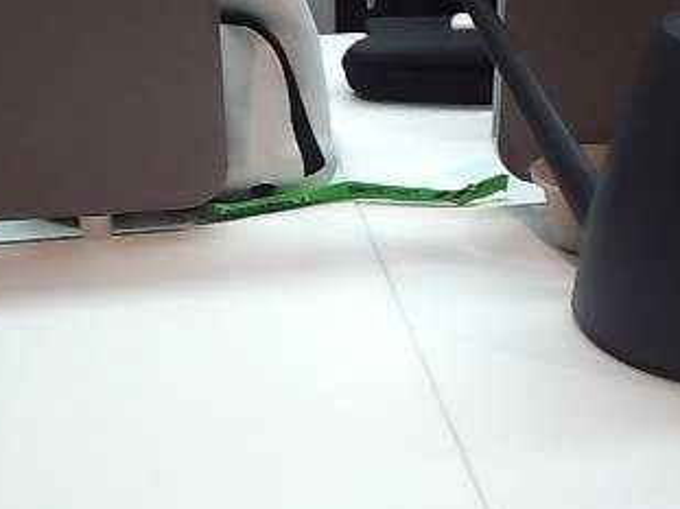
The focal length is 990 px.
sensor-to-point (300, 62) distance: 78.0 cm.
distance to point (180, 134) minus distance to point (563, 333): 12.6 cm.
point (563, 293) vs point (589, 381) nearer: Point (589, 381).
